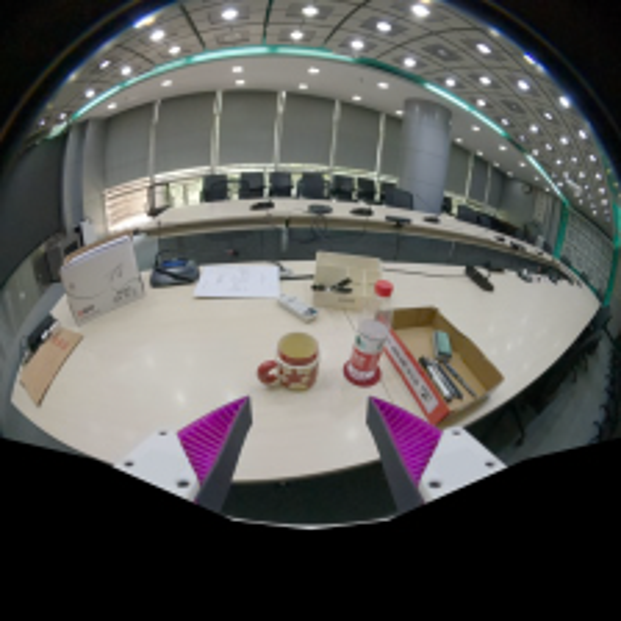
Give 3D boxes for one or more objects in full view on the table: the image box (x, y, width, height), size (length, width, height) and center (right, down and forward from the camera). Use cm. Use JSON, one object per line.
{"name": "red and beige mug", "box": [258, 333, 61, 58], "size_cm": [11.3, 7.2, 9.6], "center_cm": [-4.5, 11.1, 47.8]}

